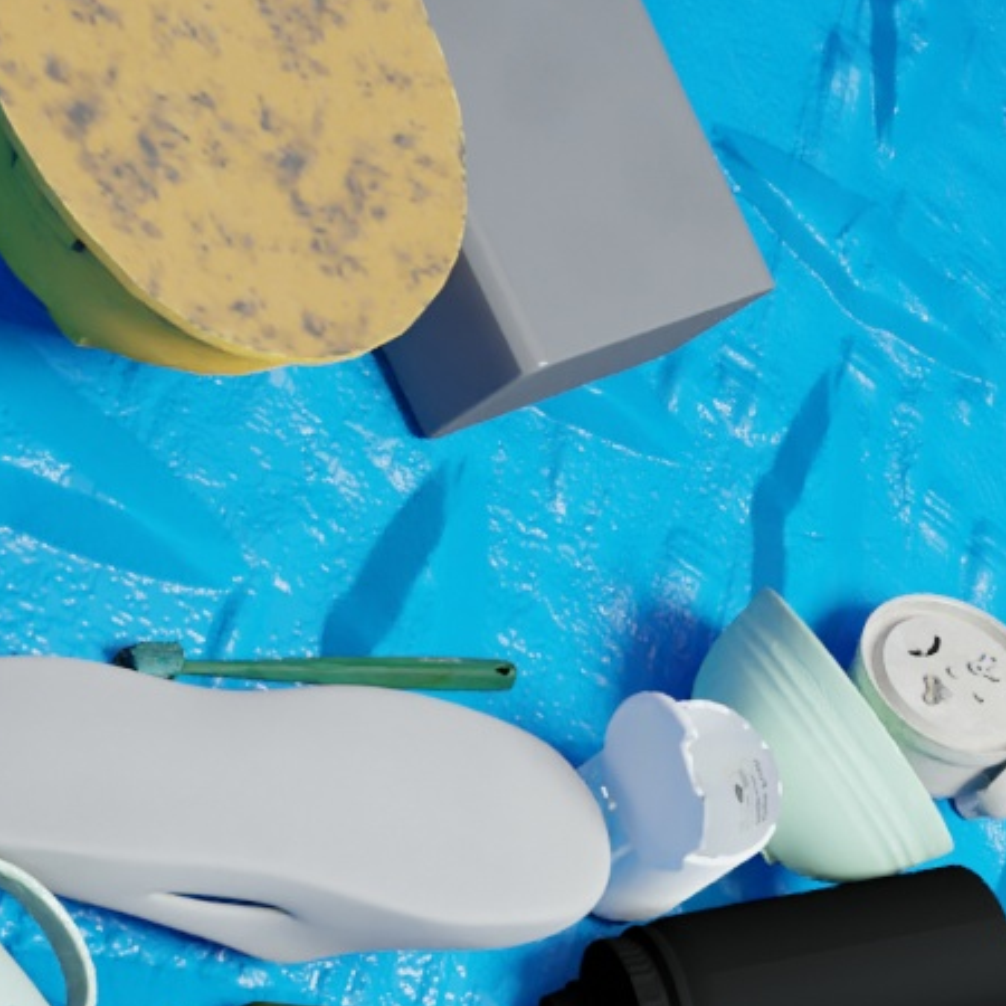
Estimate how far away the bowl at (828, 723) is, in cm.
95.4
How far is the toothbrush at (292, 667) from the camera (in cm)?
85.6
